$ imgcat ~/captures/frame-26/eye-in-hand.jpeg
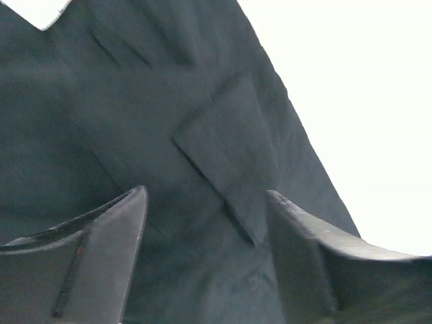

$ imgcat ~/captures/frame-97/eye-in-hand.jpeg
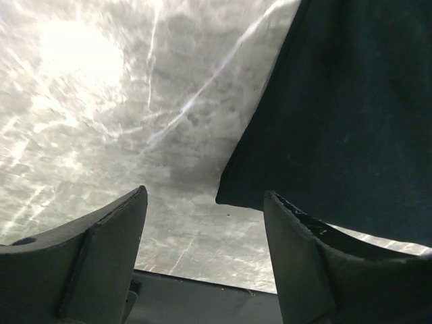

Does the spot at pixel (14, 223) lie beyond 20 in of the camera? No
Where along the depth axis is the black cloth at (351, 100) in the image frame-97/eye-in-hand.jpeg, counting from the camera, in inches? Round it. It's roughly 6 in from the lens.
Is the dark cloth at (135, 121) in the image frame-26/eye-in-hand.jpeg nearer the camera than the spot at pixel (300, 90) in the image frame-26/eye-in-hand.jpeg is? Yes
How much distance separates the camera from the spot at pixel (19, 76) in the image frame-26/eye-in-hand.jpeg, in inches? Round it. It's roughly 6 in from the lens.
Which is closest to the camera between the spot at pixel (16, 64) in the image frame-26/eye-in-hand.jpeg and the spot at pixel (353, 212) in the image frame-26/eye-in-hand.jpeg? The spot at pixel (16, 64) in the image frame-26/eye-in-hand.jpeg sits closer.
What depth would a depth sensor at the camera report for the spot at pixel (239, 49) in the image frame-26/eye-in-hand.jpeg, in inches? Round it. About 9 in.
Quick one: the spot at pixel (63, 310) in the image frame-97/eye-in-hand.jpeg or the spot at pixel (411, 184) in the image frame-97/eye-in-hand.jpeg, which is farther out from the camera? The spot at pixel (411, 184) in the image frame-97/eye-in-hand.jpeg, it's more distant.
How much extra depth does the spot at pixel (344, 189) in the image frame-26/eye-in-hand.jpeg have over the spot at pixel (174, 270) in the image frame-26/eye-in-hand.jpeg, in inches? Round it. Roughly 5 in farther from the camera.
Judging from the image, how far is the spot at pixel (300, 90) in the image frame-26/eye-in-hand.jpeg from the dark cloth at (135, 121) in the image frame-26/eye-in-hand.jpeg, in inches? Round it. Approximately 7 in.
